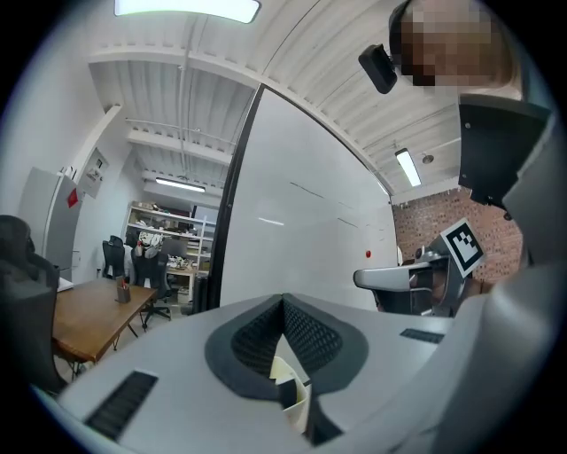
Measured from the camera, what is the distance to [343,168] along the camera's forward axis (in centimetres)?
56.1

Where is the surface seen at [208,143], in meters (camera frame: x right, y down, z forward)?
(-1.530, -1.660, 2.222)

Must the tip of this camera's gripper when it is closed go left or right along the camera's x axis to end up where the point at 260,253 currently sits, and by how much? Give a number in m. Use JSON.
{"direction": "left", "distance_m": 0.058}

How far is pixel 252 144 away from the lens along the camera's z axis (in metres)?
0.298

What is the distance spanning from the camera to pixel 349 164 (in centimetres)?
62.1

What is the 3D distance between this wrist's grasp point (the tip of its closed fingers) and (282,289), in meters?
0.190

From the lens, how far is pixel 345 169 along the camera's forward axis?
0.570 metres

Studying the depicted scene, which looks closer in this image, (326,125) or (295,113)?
(295,113)

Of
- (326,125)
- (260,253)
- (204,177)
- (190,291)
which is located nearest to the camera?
(260,253)

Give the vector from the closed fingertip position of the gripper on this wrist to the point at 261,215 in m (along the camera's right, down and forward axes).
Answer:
(-0.057, -0.074, 0.172)

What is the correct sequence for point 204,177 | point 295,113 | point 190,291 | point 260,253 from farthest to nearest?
point 204,177
point 190,291
point 295,113
point 260,253

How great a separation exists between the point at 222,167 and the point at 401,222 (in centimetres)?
502.3

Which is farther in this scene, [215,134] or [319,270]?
[215,134]

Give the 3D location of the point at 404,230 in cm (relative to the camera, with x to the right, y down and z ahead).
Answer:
(328.0, 12.0, 295.1)

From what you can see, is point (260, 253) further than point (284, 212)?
No

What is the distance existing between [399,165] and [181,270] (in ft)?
17.148

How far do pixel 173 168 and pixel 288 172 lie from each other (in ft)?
14.119

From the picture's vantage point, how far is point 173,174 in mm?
3170

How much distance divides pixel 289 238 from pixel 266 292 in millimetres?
131

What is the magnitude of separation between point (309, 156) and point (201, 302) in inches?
19.23

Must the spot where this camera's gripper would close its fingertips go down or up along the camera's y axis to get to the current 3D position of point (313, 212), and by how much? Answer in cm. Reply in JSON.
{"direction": "up", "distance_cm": 9.2}

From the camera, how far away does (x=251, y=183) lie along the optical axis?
0.280 meters

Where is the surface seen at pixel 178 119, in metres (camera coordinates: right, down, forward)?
(-1.814, -1.820, 1.547)

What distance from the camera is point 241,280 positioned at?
0.766ft

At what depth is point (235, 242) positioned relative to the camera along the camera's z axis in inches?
9.45

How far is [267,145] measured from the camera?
0.325 m

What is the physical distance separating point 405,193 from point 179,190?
23.020ft
